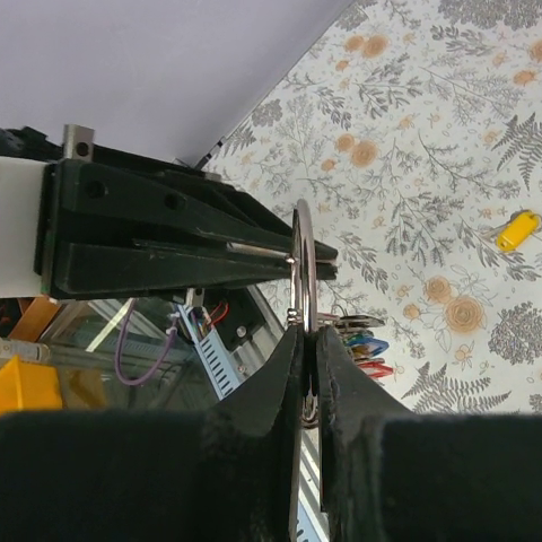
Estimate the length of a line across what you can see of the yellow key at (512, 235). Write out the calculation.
Actual size ≈ 4.9 cm
Edge pixels: (499, 248), (535, 214)
Size in the image = √((535 − 499)² + (248 − 214)²) = 50 px
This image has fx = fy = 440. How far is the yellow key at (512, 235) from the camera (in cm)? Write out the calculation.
Depth = focal length × actual size ÷ size in the image = 440 × 4.9 ÷ 50 = 43.1 cm
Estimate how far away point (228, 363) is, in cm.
61.3
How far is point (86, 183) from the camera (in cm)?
17.9
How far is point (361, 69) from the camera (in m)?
0.648
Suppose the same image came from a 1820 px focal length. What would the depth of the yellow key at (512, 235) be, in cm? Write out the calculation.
Depth = focal length × actual size ÷ size in the image = 1820 × 4.9 ÷ 50 = 178.4 cm
